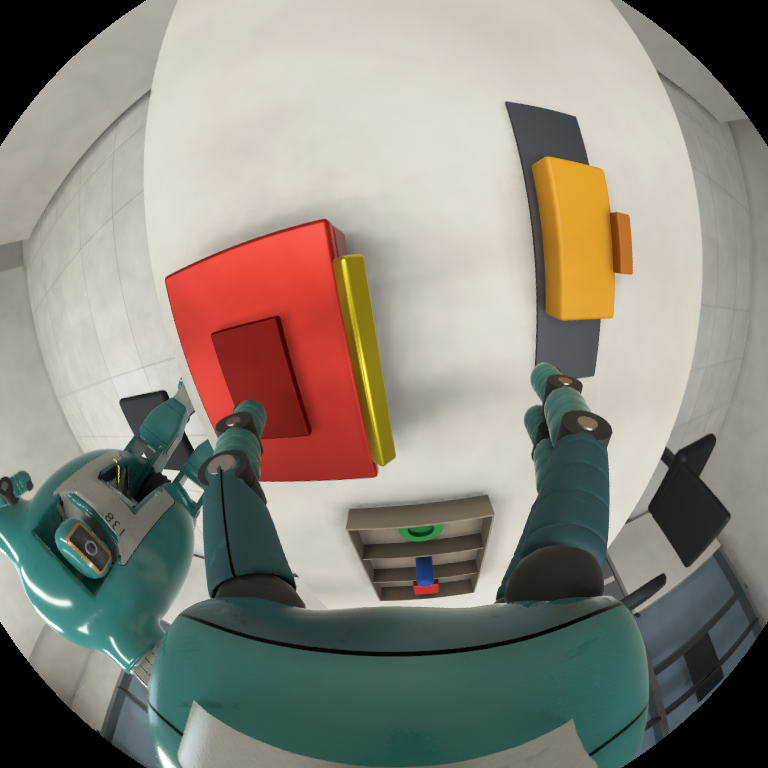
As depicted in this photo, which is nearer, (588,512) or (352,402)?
(588,512)

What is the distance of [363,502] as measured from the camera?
0.320 meters

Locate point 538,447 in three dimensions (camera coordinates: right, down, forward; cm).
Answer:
(6.5, 2.7, 10.0)

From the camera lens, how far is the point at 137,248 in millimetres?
913

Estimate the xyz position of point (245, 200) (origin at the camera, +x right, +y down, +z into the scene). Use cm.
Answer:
(-12.3, -16.3, 18.2)

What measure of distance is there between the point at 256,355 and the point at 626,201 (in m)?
0.380

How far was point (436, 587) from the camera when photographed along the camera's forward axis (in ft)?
1.213

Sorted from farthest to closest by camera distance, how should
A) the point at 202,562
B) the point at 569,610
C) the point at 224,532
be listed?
the point at 202,562 > the point at 224,532 > the point at 569,610

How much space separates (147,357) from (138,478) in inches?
43.29

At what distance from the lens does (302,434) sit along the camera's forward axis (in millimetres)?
193

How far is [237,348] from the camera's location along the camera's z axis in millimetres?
166

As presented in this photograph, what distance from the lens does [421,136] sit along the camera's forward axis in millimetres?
157

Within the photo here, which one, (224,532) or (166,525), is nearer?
(224,532)

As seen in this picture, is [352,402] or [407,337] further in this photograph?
[407,337]

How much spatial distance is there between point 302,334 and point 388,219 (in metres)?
0.117

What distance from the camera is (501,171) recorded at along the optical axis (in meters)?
0.166

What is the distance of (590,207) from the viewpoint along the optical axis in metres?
0.143

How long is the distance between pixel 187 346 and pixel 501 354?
0.270 meters

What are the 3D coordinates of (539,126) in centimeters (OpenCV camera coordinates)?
(14.0, -23.3, 13.7)

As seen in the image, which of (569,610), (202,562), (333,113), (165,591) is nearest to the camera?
(569,610)

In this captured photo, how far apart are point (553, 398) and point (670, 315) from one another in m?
0.333

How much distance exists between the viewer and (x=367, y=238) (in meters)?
0.198

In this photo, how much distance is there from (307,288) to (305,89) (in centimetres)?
20.9
